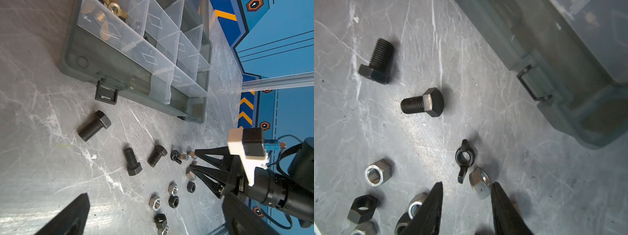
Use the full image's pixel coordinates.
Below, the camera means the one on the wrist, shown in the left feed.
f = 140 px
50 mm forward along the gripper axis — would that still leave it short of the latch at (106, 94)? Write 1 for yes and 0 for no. 1
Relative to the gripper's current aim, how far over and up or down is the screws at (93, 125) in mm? Left 81 mm, up 0 mm.
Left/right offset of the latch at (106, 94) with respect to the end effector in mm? Left 61 mm.
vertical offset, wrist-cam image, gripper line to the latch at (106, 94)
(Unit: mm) Up 37 mm.
